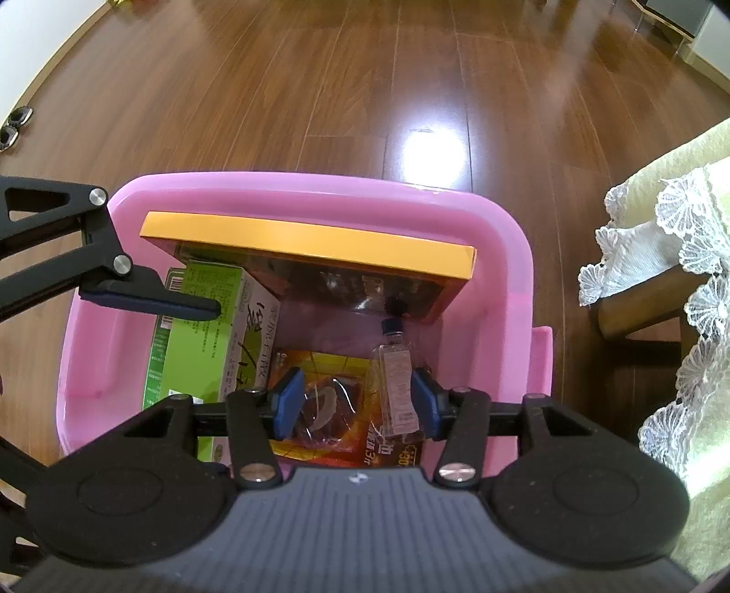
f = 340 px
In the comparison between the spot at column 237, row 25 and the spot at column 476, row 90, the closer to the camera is the spot at column 476, row 90.
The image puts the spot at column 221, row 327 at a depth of 7 inches.
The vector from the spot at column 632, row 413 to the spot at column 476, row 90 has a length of 26 inches.
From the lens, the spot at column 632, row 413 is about 14 inches away.
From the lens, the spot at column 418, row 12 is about 26 inches away.
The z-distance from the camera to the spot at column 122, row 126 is 26 inches.
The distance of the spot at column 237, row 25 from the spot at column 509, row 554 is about 46 inches.
